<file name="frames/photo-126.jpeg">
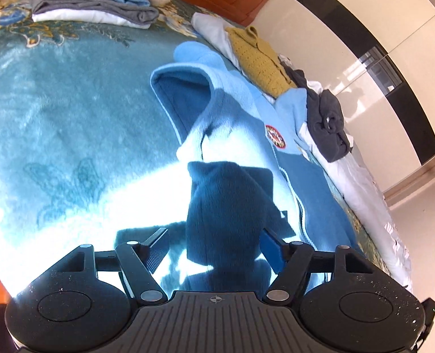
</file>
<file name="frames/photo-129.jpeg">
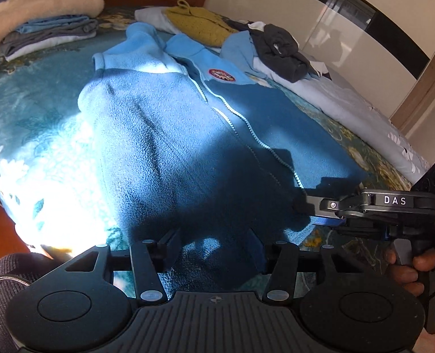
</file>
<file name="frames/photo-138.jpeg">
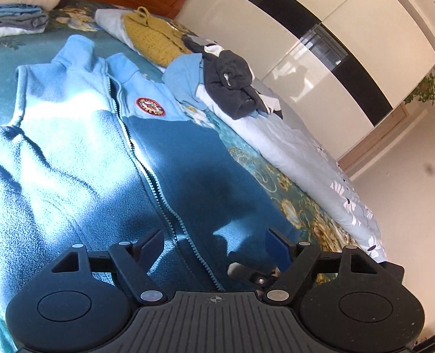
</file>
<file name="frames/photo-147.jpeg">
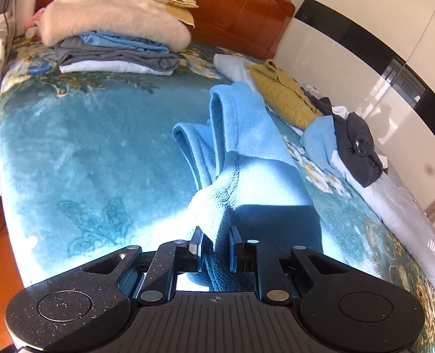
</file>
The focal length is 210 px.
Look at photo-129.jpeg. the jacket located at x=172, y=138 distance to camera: 214 millimetres
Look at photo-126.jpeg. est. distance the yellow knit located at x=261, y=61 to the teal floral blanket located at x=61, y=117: 518 millimetres
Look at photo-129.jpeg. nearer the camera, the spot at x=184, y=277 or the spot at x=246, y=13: The spot at x=184, y=277
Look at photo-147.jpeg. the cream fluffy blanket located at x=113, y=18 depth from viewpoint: 263 millimetres
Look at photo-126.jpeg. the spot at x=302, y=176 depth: 368 millimetres
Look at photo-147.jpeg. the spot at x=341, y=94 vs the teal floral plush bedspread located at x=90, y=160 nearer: The teal floral plush bedspread located at x=90, y=160
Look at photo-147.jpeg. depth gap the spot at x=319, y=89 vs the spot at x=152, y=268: 1551 millimetres
